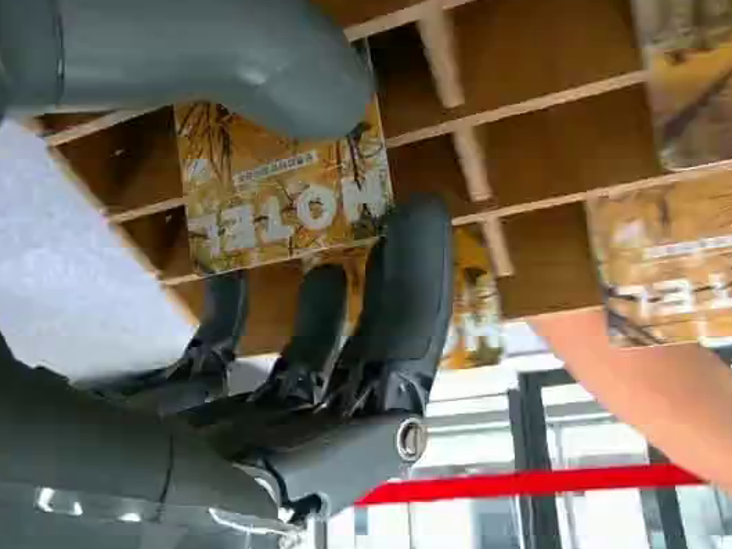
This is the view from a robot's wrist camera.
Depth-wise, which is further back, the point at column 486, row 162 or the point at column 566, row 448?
the point at column 566, row 448

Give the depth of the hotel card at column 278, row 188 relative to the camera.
approximately 12.6 cm

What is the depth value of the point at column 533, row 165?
approximately 13.0 cm

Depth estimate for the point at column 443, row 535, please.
approximately 241.2 cm

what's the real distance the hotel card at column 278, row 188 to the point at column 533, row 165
approximately 5.4 cm

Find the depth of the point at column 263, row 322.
approximately 17.2 cm

